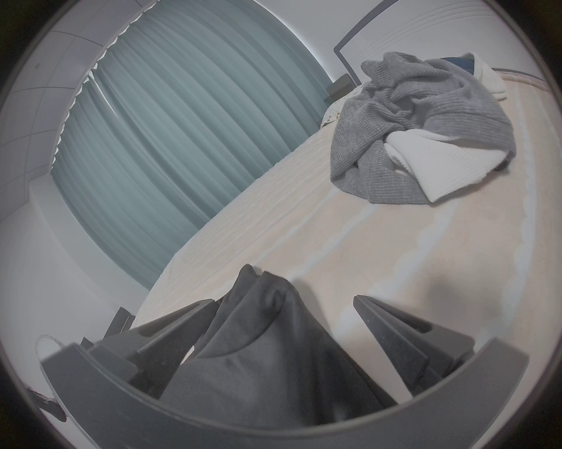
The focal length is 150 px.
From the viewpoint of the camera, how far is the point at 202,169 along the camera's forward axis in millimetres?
1188

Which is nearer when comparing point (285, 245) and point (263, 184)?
point (285, 245)

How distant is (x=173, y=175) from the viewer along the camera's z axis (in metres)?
1.16

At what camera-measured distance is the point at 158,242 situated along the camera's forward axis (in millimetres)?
1416

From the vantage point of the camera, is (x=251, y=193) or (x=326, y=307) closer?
(x=326, y=307)

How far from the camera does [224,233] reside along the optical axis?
1.584ft

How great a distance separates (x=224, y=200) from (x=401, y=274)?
1.41 meters

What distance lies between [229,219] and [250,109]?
101.8 centimetres

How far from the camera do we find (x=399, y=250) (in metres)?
0.10

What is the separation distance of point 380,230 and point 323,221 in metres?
0.08

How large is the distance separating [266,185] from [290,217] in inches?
15.95

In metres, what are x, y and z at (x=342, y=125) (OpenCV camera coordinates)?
(0.086, -0.138, 0.179)

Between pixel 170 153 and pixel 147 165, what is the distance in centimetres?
28.3

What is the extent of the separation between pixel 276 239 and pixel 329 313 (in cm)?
14.9

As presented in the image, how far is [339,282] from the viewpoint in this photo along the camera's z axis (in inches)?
4.65

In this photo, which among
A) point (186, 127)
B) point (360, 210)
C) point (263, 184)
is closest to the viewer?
point (360, 210)

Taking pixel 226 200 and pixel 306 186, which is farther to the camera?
pixel 226 200

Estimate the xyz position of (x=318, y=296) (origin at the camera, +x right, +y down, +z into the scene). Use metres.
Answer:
(0.033, 0.061, 0.120)

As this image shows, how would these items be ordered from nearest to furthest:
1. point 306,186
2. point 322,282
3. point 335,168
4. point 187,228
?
point 322,282, point 335,168, point 306,186, point 187,228

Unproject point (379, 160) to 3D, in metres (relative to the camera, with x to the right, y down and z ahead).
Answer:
(0.107, -0.070, 0.138)

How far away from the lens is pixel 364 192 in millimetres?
163

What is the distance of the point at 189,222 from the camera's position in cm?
137.7

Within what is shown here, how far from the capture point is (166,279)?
2.104 ft
